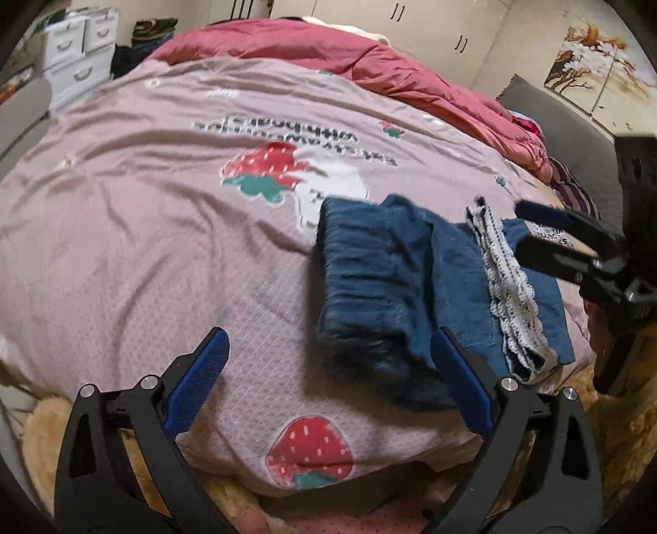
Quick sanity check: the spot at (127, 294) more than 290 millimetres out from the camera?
nope

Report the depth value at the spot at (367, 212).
14.1 centimetres

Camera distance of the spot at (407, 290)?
13.0 centimetres

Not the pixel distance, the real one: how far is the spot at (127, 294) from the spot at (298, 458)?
14.1 centimetres

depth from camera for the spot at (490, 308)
19.5 centimetres

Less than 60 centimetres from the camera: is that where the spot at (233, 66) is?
yep

